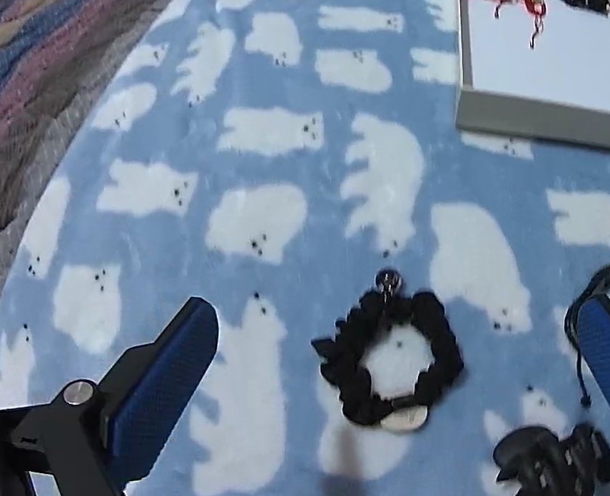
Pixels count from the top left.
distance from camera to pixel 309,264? About 23.7 cm
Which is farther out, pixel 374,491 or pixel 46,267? Pixel 46,267
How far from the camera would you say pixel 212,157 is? About 28.4 cm
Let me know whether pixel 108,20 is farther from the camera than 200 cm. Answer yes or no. No
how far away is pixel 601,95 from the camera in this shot About 27.4 cm
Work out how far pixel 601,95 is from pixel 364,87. About 19.1 cm
